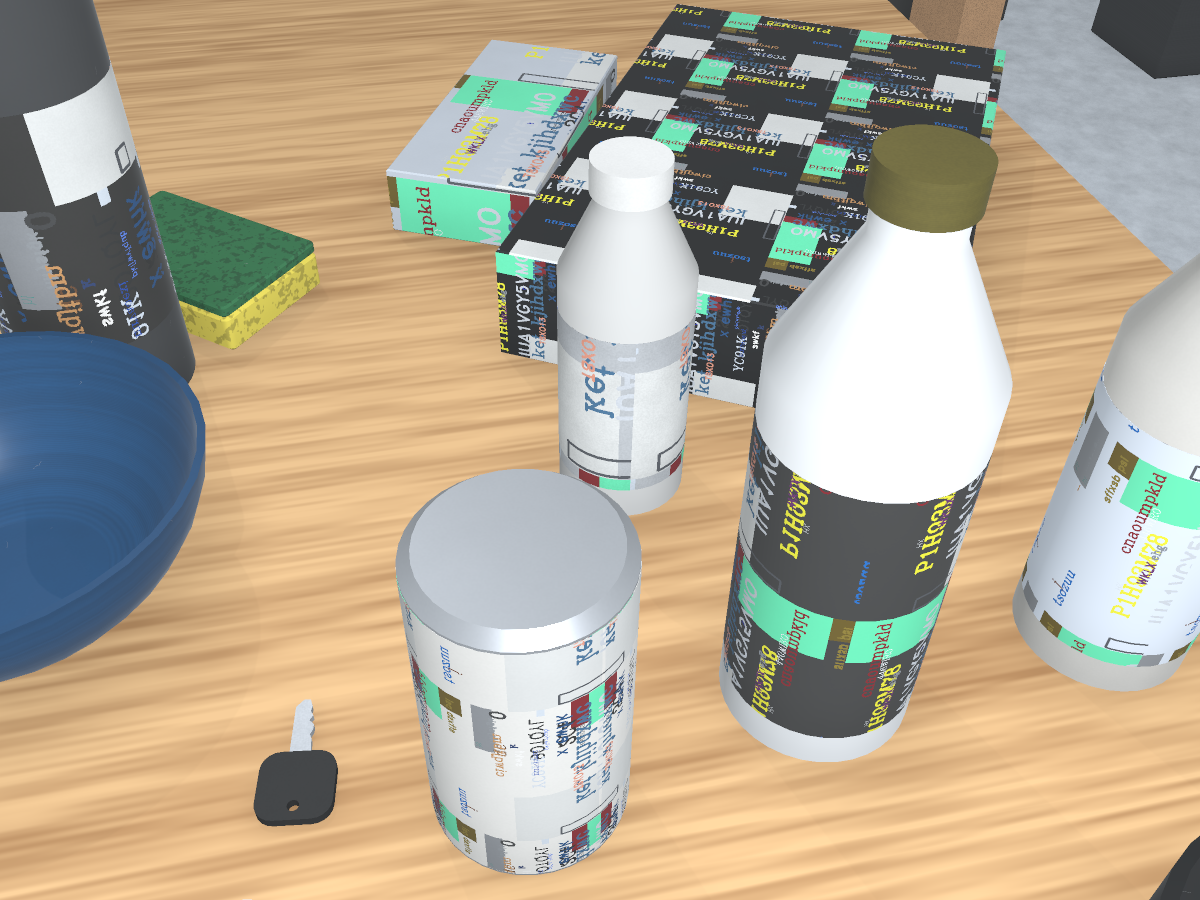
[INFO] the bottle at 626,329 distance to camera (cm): 42
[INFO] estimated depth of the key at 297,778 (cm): 39
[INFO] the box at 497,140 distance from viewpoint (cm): 64
